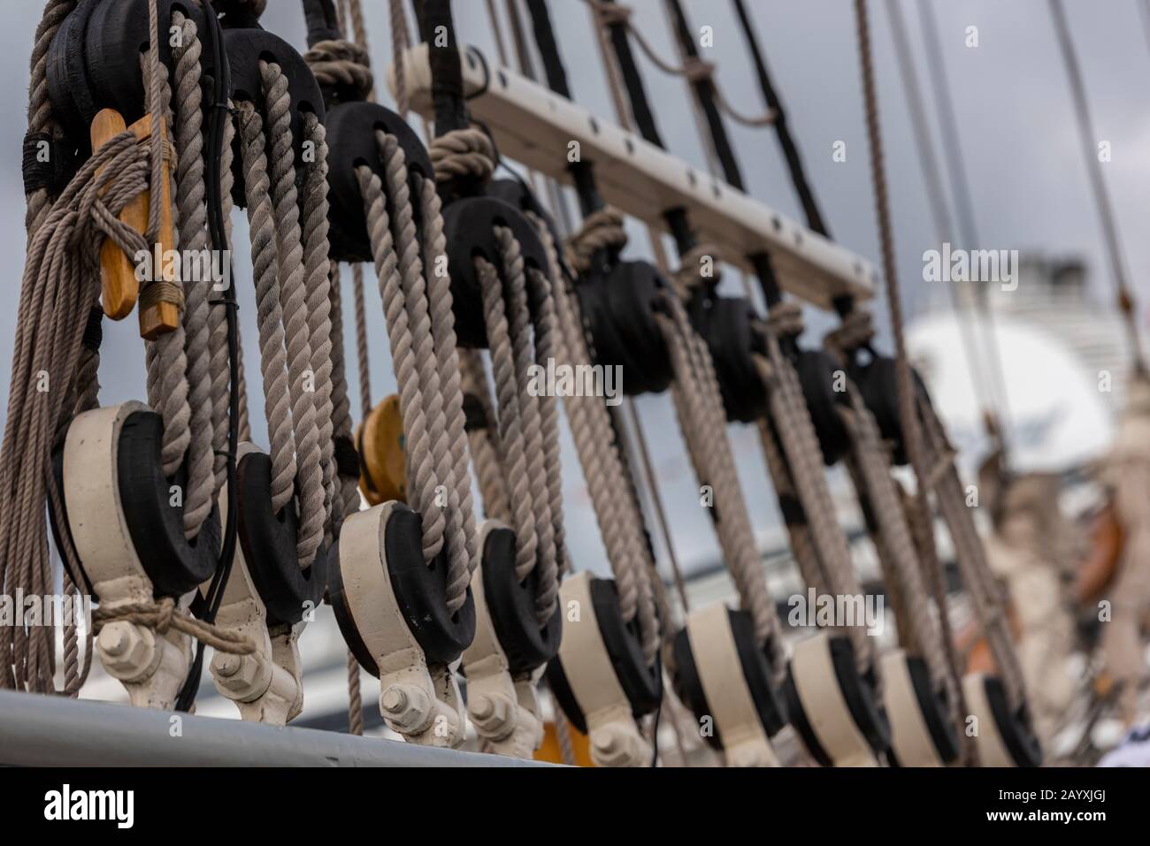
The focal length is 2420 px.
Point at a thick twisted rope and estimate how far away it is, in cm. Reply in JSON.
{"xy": [195, 286], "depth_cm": 223.8}
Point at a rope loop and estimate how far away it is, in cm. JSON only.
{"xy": [172, 621], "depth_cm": 210.3}
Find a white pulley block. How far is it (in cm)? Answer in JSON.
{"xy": [118, 558], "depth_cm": 210.4}
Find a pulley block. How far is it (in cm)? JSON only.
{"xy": [253, 88], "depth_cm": 244.3}
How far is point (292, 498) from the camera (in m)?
2.332
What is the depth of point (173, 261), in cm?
220.2
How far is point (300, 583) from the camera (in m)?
2.314
